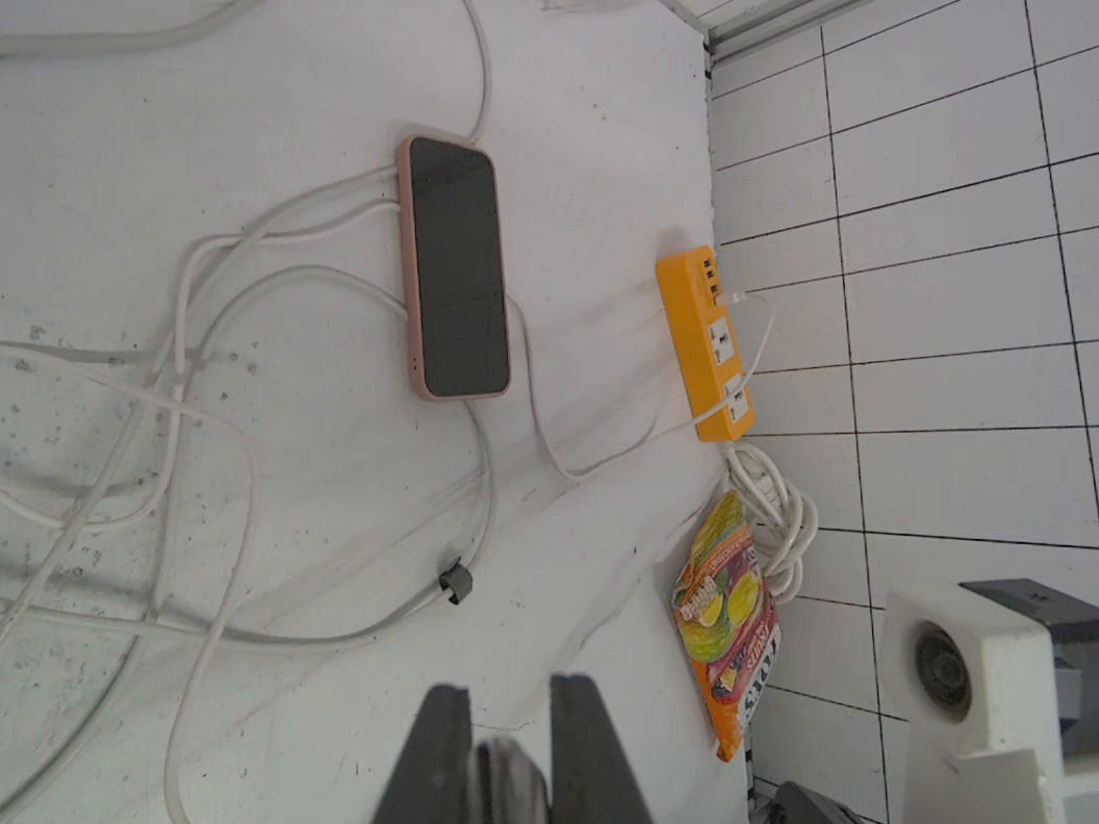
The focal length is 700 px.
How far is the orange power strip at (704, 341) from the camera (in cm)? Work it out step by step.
Physical span ≈ 15.4 cm
Endpoints: (681, 253), (730, 440)
Apparent span = sqrt((730 - 681)^2 + (440 - 253)^2) = 193 px
Depth = focal length * physical span / apparent span = 700 * 15.4 / 193 = 55.9 cm
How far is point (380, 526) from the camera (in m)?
0.378
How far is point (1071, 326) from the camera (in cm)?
53.3
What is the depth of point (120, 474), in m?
0.292
